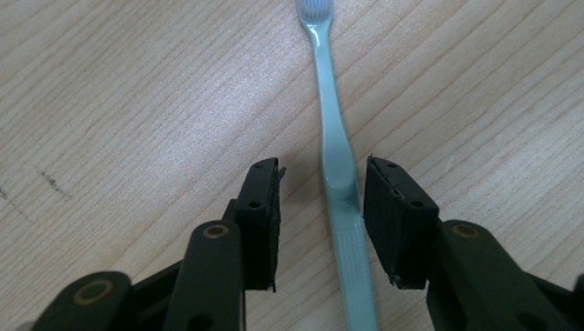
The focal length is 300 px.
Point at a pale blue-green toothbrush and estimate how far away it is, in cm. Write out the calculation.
Pixel: (338, 162)
Opposite edges: (323, 167), (354, 163)
Size in the image = sqrt((354 - 323)^2 + (167 - 163)^2) = 31 px
True size ≈ 1.2 cm
Depth = focal length * true size / size in the image = 300 * 1.2 / 31 = 11.6 cm
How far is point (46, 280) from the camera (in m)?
0.136
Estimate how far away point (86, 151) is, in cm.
12.3
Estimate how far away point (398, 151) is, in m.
0.115
